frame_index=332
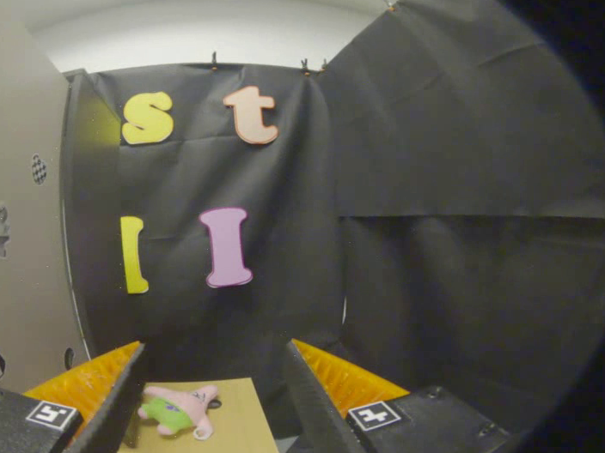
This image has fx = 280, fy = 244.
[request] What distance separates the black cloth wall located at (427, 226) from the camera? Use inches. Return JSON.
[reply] {"value_in": 28.1}
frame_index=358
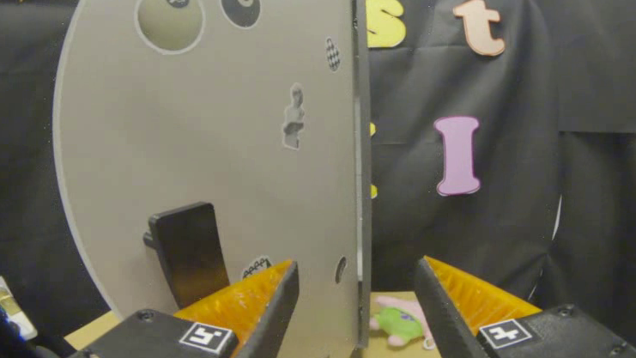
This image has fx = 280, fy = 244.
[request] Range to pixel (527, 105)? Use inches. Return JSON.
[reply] {"value_in": 29.9}
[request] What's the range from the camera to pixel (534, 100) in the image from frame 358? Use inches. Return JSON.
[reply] {"value_in": 29.4}
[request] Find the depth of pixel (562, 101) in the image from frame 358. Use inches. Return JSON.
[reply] {"value_in": 26.8}
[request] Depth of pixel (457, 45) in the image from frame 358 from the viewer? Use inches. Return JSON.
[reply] {"value_in": 30.7}
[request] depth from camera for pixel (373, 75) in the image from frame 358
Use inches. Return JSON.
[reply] {"value_in": 34.4}
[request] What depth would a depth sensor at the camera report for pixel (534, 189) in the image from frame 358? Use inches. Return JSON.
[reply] {"value_in": 31.6}
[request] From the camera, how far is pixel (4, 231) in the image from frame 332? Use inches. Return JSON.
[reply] {"value_in": 7.2}
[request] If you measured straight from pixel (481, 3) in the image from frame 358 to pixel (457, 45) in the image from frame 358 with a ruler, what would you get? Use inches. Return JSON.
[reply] {"value_in": 10.5}
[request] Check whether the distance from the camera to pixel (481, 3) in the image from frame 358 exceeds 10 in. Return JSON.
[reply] {"value": true}
